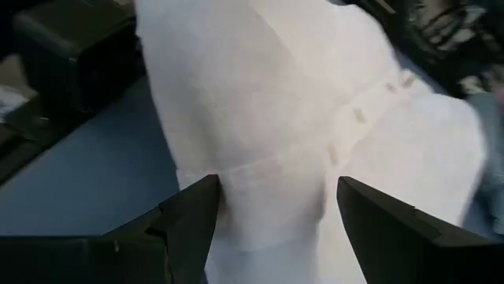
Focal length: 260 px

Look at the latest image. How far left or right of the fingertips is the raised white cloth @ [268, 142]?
4 millimetres to the left.
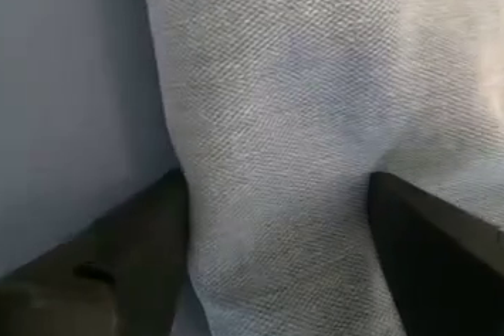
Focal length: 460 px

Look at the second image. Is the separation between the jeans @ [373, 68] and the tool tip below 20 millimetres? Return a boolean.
False
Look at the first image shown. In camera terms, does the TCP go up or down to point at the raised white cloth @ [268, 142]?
Up.
